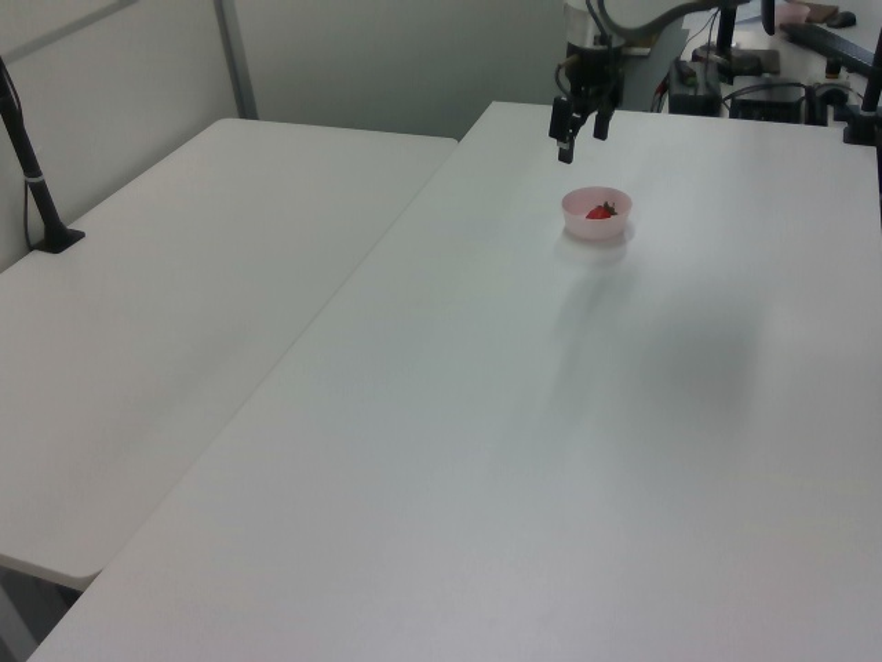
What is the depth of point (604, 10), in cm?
99.0
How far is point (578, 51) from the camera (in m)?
1.136
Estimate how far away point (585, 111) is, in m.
1.182
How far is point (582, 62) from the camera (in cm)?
113.7
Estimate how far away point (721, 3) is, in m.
0.928
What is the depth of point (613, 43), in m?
1.111
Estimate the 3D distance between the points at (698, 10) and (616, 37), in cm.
17.6
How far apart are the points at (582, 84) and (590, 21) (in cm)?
9.1
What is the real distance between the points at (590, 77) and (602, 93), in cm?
5.5
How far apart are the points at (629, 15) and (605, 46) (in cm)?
14.2
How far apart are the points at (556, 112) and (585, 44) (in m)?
0.098
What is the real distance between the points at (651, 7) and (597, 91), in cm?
23.9
